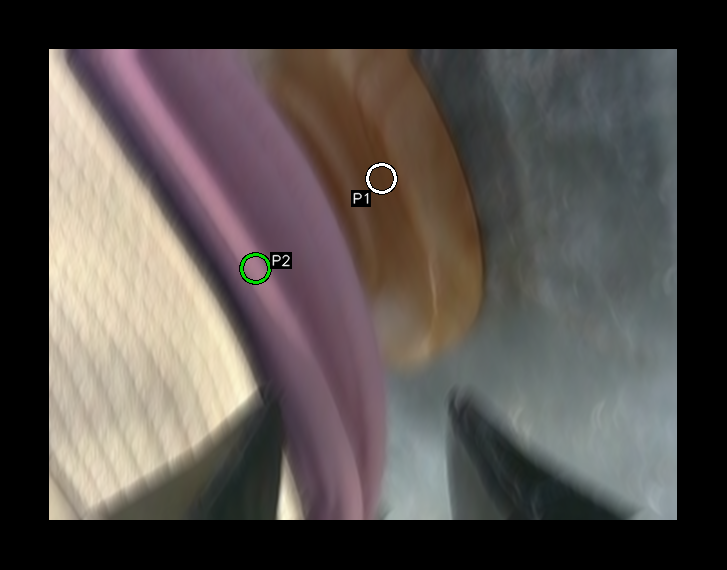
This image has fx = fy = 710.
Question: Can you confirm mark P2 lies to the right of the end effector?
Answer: no

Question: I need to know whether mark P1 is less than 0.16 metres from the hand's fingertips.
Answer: yes

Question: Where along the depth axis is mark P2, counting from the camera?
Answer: 0.157 metres

